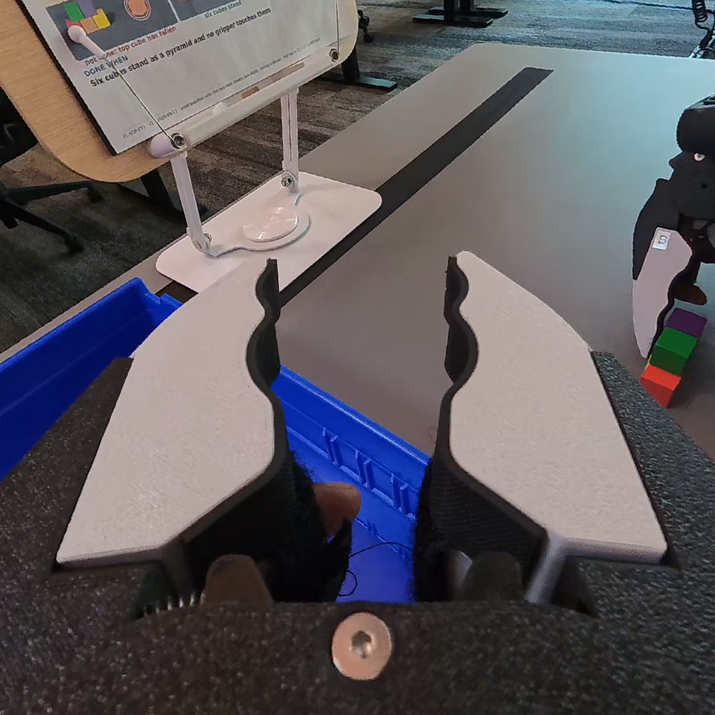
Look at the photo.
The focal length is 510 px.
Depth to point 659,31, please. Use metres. 2.478
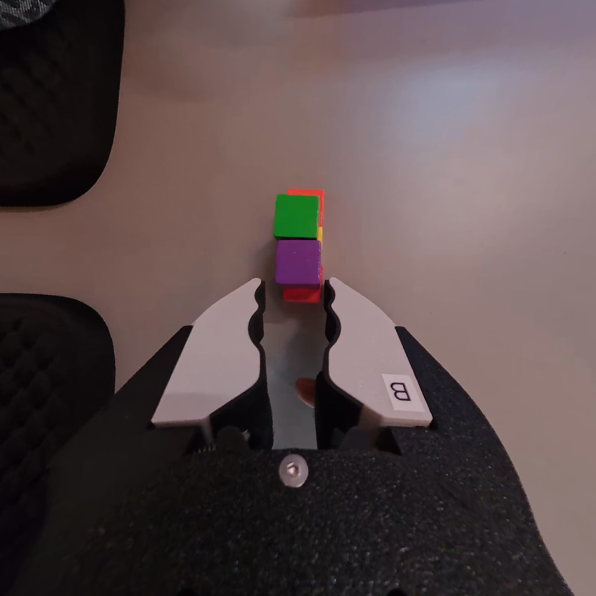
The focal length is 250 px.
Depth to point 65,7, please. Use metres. 0.163
